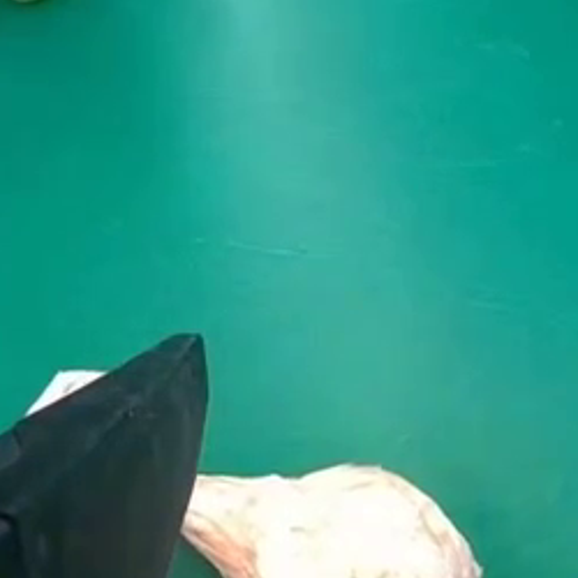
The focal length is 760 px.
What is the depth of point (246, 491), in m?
0.156
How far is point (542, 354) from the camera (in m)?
0.192
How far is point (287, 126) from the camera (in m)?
0.218
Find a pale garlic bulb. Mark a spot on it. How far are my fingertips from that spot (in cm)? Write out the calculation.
Where the fingertips would meet: at (416, 376), depth ≈ 10.9 cm
Pale garlic bulb: at (345, 551), depth ≈ 13.6 cm
Ahead = object depth − fingertip depth = 13.6 − 10.9 = 2.7 cm
Right of the fingertips ≈ -1.0 cm
Down from the fingertips ≈ 3.6 cm
Straight-line distance = √(ahead² + right² + down²) = √(2.7² + (-1.0)² + 3.6²) = 4.6 cm
